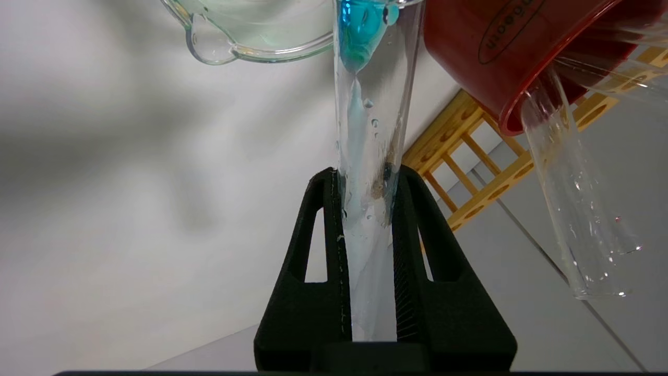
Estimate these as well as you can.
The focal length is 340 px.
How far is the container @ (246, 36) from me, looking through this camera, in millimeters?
~156 mm
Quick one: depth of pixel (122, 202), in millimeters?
~200 mm
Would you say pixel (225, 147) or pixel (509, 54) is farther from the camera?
pixel (225, 147)
